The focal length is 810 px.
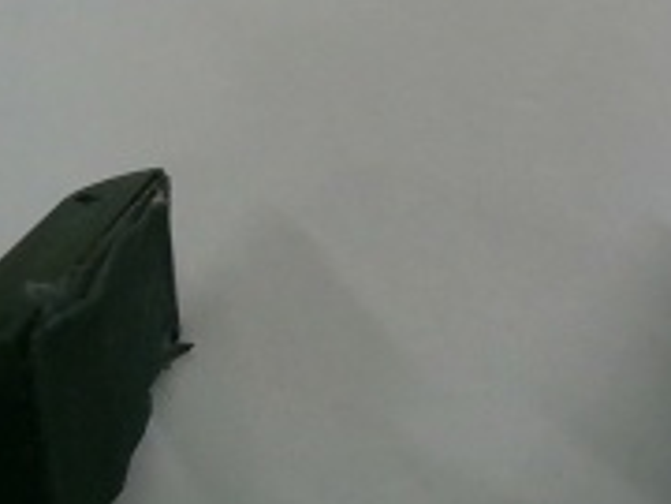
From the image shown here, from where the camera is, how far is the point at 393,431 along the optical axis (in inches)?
4.05

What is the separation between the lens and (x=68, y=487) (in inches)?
2.66

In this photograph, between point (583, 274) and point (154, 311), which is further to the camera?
point (583, 274)

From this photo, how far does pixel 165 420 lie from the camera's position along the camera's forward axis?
0.106 metres

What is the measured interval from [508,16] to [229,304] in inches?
2.51

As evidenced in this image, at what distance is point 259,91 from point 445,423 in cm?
5.7

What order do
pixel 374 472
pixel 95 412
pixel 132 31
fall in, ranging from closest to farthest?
pixel 95 412, pixel 374 472, pixel 132 31

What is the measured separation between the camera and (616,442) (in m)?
0.101

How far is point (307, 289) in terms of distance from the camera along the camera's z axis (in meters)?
0.111

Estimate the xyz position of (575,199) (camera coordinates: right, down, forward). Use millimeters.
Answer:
(35, -7, 114)

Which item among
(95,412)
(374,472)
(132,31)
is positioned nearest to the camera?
(95,412)

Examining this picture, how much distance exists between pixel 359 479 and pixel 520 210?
42 millimetres

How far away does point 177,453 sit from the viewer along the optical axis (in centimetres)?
10.4

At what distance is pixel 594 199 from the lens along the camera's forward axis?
0.114 m

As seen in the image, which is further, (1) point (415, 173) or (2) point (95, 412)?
(1) point (415, 173)

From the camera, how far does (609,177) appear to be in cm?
11.5

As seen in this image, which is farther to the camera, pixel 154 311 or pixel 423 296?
pixel 423 296

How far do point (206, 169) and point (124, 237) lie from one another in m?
0.045

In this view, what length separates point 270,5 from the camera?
0.429 ft

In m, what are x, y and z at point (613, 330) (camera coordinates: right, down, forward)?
(0.037, 0.010, 0.106)

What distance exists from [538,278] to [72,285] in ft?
0.212

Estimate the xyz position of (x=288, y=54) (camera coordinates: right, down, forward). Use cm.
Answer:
(-0.7, -3.1, 12.7)
